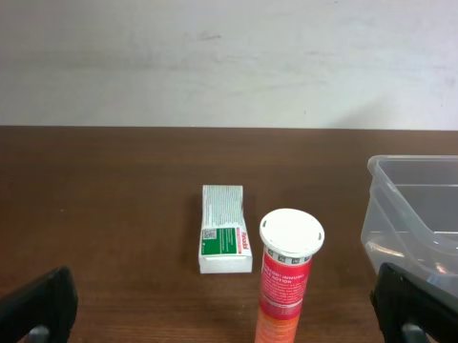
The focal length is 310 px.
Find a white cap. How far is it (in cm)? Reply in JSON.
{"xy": [291, 230], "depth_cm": 16.3}
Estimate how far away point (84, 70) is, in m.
0.569
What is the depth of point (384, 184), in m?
0.280
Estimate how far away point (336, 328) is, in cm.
26.1
